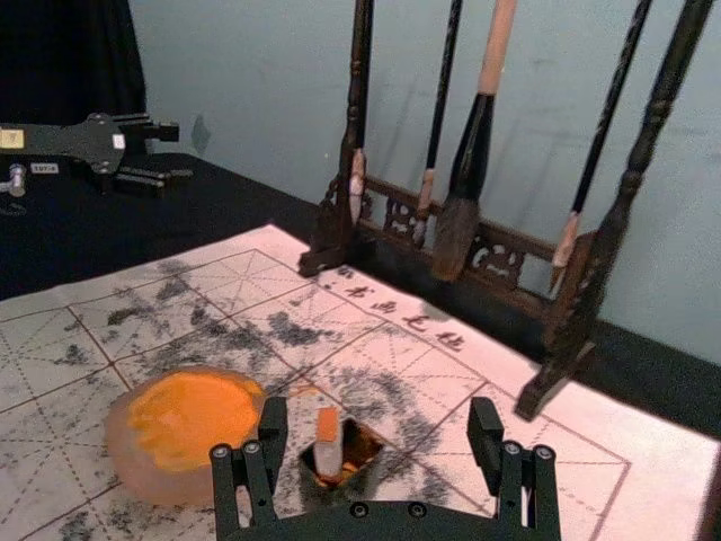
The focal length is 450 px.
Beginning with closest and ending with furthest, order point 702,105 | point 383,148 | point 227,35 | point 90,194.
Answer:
1. point 702,105
2. point 383,148
3. point 90,194
4. point 227,35

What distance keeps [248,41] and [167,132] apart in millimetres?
316

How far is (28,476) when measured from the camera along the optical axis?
0.797 feet

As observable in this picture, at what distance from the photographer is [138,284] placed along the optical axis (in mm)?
426

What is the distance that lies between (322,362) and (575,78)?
1.075ft

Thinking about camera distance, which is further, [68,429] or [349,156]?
[349,156]

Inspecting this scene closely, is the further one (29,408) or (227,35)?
(227,35)

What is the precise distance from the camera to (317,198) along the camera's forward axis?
2.132 feet

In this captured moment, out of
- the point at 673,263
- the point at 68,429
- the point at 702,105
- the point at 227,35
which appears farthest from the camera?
the point at 227,35

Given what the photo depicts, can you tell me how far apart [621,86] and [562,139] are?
170 mm

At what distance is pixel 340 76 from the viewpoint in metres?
0.560

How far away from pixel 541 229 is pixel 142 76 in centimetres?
83.9

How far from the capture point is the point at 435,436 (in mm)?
284

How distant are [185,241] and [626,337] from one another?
469 millimetres

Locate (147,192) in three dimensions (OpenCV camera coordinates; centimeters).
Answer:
(-17.3, -6.4, 36.2)

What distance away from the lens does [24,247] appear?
47.0 cm

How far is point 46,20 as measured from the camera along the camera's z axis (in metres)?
0.777

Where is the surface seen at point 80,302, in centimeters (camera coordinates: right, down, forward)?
(-24.6, 2.8, 39.0)

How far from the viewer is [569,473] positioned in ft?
0.876

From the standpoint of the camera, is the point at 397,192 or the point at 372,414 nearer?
the point at 372,414

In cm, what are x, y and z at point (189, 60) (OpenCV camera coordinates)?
(-29.3, -36.8, 77.0)

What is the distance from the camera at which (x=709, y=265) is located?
35.9 cm

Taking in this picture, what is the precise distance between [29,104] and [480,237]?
879mm
